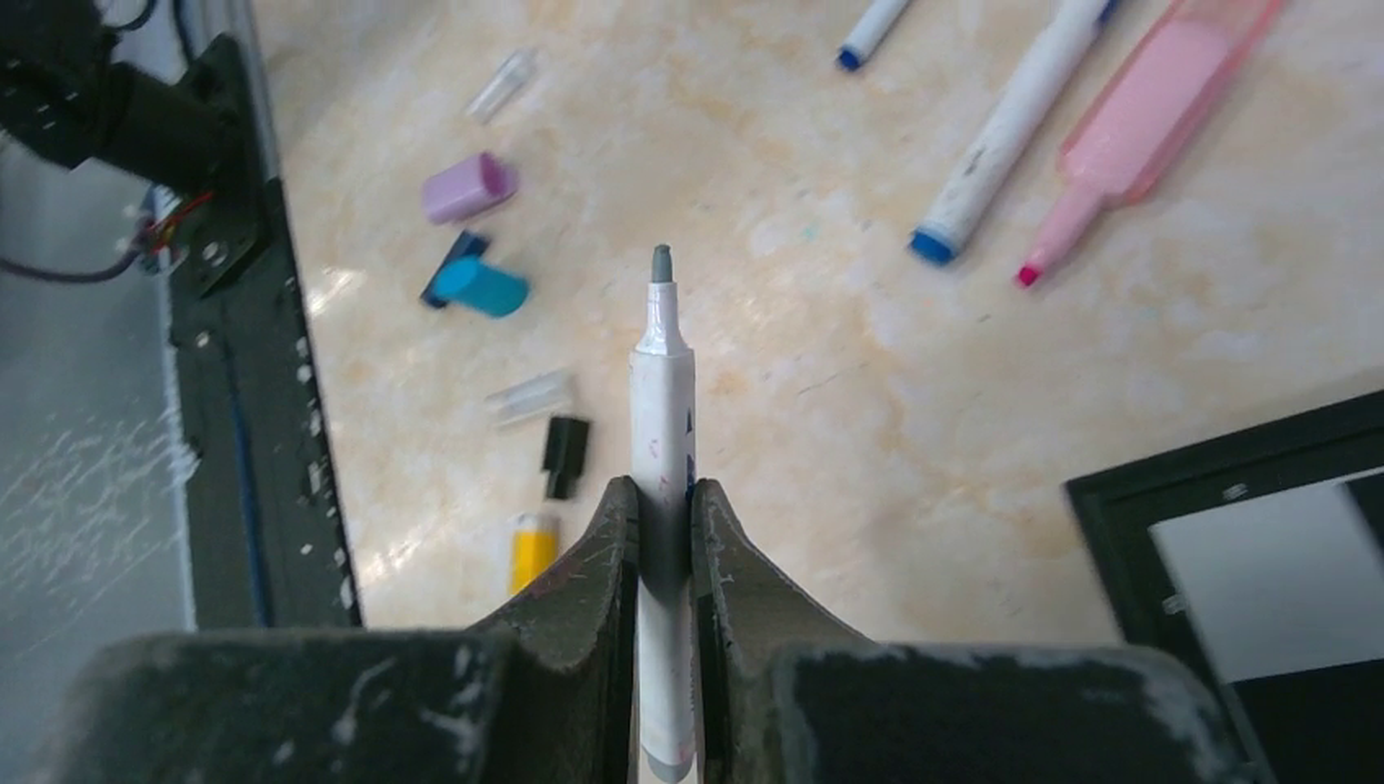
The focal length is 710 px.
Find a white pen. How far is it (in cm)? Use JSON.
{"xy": [1055, 56], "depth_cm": 20.5}
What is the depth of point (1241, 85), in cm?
19.1
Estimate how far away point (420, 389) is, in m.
0.333
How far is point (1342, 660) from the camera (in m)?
0.145
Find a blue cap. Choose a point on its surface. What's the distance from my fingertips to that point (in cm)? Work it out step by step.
Where the fingertips would meet: pixel (673, 494), depth ≈ 14.9 cm
Blue cap: pixel (474, 285), depth ≈ 28.9 cm
Forward = object depth - fingertip depth = 28.9 - 14.9 = 14.0 cm
Right of the fingertips ≈ -8.5 cm
Down from the fingertips ≈ -6.6 cm
Distance = √(forward² + right² + down²) = √(14.0² + (-8.5)² + (-6.6)²) = 17.7 cm
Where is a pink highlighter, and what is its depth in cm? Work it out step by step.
Location: (1156, 102)
Opposite edges: (1097, 101), (1172, 159)
Size in pixels = √((1172 - 1097)² + (159 - 101)²) = 95 px
Real size ≈ 2.6 cm
Distance = focal length · real size / size in pixels = 710 · 2.6 / 95 = 19.4 cm
